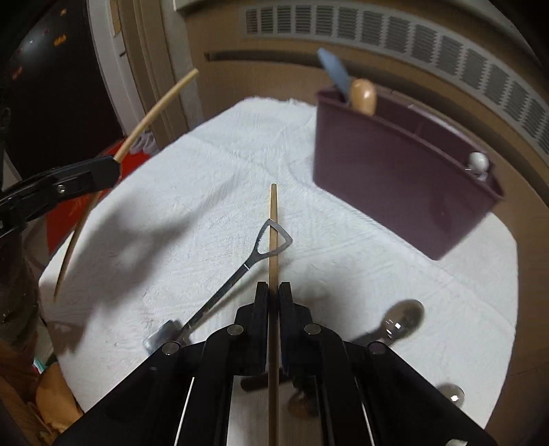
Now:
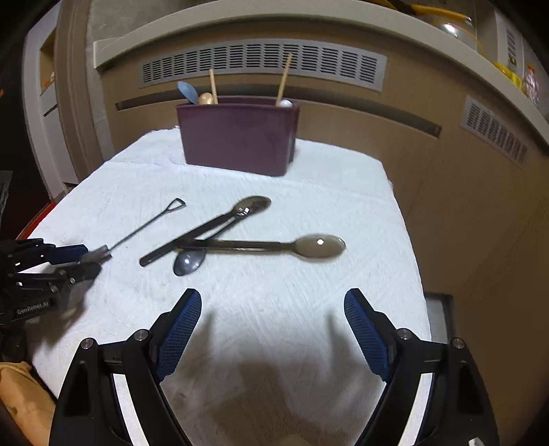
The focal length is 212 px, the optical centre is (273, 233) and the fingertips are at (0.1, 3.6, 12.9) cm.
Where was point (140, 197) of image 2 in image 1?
[239, 238]
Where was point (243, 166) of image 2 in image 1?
[400, 229]
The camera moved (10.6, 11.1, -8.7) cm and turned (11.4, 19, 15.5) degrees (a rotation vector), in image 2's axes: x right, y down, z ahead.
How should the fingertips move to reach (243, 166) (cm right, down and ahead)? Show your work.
In image 1: (400, 229)
Lens distortion: noticeable, but triangulation still works here
Corrected for the turn = (400, 229) rotated by (-11.4, -19, -15.5) degrees = (319, 248)
Parallax in y = 248 − 166 = 82 px
Pixels from centre = 248 − 233 = 15 px
Depth = (focal length × move down − pixels from centre × move ahead) ÷ parallax = (212 × 11.1 − 15 × (-8.7)) ÷ 82 = (2353.2 − (-130.5)) ÷ 82 = 2483.7 ÷ 82 = 30.3 cm
Right of the camera ≈ -4.5 cm
Down from the camera ≈ -9.9 cm
From the fingertips = (right, down, depth) − fingertips = (-4.5, -9.9, 30.3) − (0.1, 3.6, 12.9) = (-4.6, -13.5, 17.4) cm
Would the fingertips close on that exact spot? no
